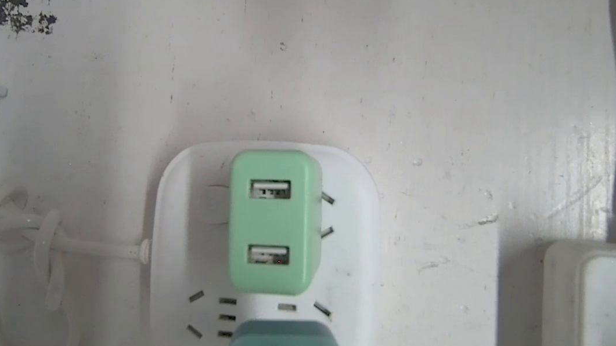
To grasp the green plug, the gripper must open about 2.8 cm.
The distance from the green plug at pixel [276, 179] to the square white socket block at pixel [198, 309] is 8.2 cm.
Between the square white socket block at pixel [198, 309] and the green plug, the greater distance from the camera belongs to the square white socket block.
